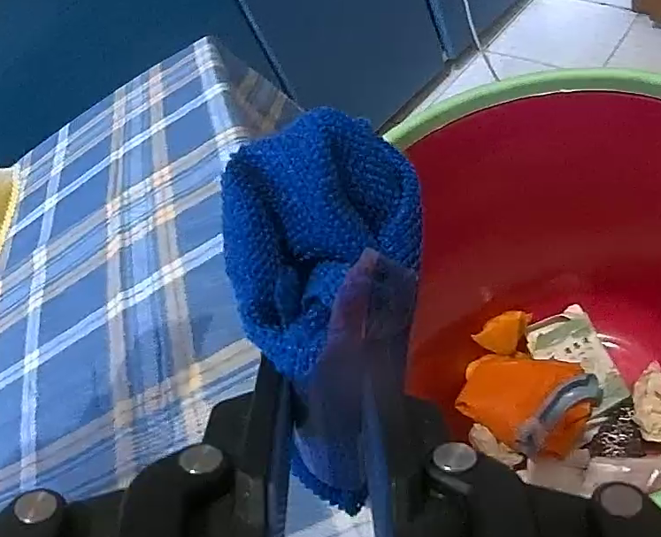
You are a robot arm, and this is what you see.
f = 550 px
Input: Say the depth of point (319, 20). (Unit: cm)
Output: 88.5 centimeters
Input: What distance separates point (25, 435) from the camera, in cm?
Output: 24.3 centimeters
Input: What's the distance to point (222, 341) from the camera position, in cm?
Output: 22.7 centimeters
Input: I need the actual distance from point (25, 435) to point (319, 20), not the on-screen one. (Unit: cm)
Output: 84.1 centimeters
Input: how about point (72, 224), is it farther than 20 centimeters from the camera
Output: yep
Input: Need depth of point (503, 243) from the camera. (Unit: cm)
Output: 37.2 centimeters
